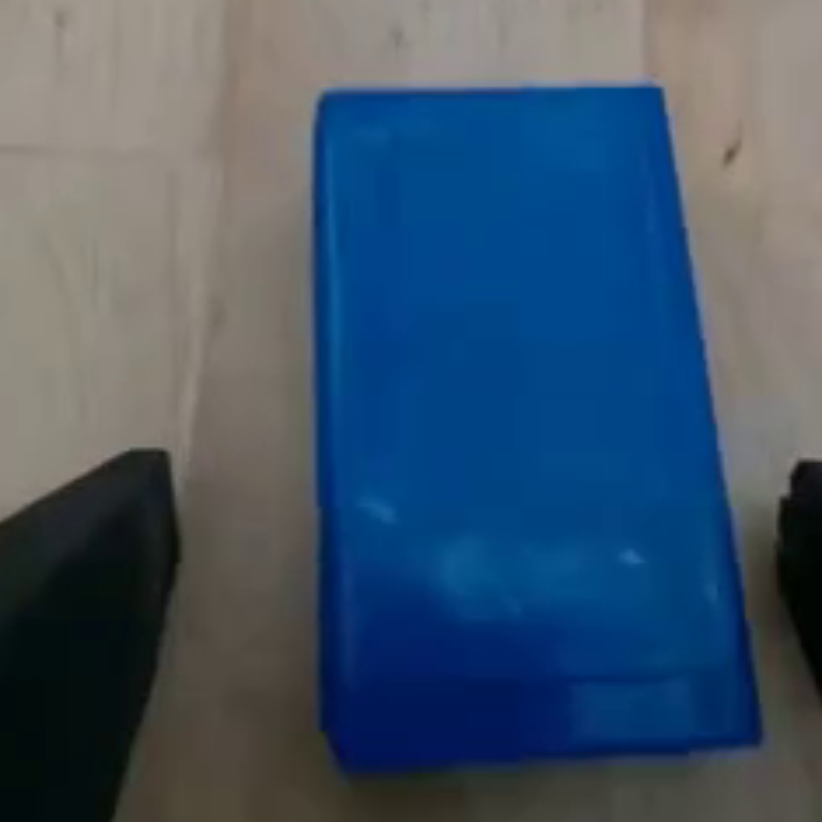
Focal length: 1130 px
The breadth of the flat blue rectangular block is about 3.4cm.
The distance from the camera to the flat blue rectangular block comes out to 9.7cm.
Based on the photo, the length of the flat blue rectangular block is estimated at 6.0cm.
